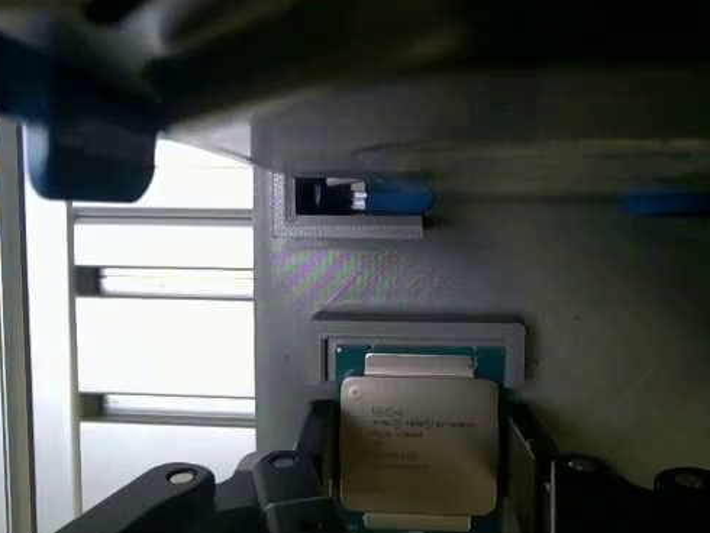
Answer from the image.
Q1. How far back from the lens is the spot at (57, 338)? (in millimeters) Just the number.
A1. 175

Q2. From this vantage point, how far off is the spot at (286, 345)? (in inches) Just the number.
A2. 6.4

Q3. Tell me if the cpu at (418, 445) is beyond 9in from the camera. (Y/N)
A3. N.

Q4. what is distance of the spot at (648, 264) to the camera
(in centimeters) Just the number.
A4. 15.1

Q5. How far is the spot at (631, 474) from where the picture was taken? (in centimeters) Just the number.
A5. 15.8

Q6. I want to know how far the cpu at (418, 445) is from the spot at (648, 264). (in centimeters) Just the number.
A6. 7.9

